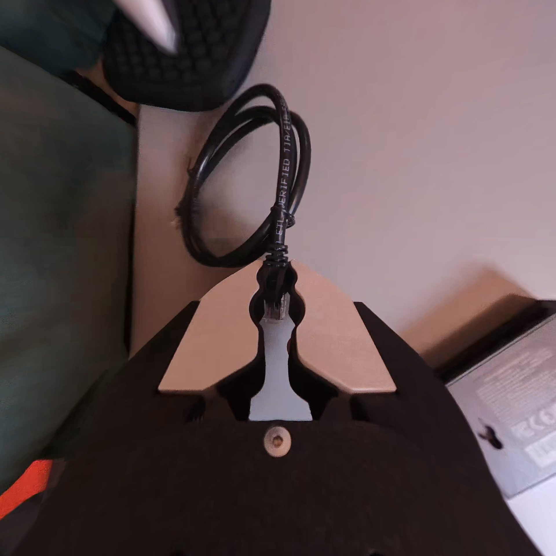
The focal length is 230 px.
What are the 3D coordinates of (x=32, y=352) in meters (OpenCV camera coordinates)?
(-0.173, 0.052, 0.164)

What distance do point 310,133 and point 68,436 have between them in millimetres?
323

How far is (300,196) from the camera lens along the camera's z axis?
0.389 ft

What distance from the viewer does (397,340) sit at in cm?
7.8

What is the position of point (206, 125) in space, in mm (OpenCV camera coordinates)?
(-66, -140, 214)

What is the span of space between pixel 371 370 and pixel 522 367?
0.10 meters

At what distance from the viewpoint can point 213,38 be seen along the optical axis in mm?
192

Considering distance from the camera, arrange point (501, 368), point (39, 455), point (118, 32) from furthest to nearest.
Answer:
1. point (118, 32)
2. point (39, 455)
3. point (501, 368)

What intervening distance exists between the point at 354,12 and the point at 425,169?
0.447 feet

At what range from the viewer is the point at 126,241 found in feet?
0.74

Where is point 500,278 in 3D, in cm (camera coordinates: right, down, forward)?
(12.8, 0.0, 13.5)

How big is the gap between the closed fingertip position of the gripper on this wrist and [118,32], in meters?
0.30

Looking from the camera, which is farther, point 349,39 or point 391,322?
point 349,39

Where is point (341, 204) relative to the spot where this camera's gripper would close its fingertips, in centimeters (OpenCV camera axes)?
(4.6, -4.5, 2.4)

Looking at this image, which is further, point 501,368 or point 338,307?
point 501,368

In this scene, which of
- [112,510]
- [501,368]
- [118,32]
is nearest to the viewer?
[112,510]

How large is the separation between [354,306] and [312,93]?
0.18m

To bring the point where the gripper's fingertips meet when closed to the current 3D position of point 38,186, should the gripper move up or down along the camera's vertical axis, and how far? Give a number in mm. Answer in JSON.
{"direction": "up", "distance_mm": 61}

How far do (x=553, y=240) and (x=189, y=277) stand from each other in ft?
0.80

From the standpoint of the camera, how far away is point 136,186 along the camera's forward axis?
0.791 ft

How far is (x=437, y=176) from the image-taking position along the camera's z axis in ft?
0.49

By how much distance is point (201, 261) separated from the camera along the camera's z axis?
0.17 metres

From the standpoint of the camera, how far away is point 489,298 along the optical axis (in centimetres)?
13.6

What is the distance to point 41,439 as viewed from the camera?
176 mm

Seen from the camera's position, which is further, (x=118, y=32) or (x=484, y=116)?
(x=118, y=32)

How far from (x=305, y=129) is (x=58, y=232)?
200 millimetres

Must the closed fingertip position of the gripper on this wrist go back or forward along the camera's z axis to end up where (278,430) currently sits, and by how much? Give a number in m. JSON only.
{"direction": "back", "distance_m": 0.092}
